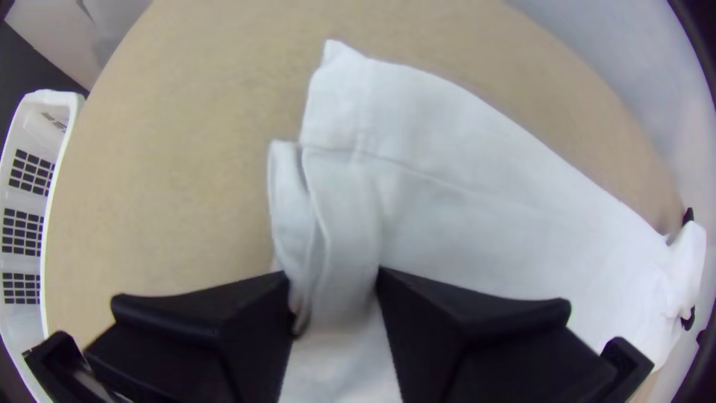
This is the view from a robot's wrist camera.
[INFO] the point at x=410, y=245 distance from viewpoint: 117 mm
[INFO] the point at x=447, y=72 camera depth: 136 mm
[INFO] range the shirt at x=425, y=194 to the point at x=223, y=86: 131 mm
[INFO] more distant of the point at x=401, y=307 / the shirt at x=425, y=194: The shirt at x=425, y=194
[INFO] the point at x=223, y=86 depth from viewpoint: 132 mm
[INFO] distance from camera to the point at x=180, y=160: 125 mm
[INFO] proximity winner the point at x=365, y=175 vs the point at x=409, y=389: The point at x=409, y=389
